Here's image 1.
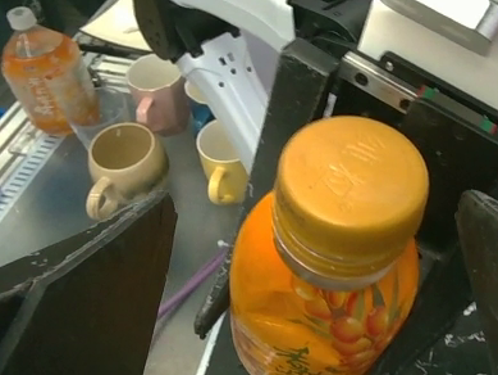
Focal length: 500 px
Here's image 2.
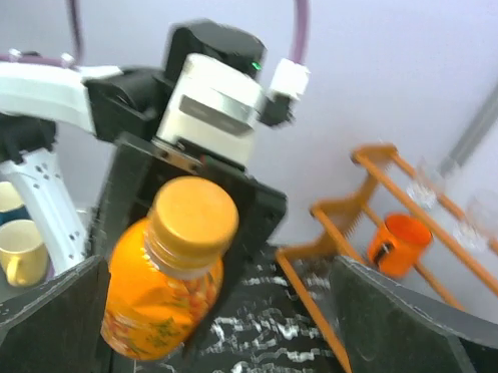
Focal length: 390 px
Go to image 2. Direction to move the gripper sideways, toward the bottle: left.
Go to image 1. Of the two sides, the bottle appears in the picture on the right.
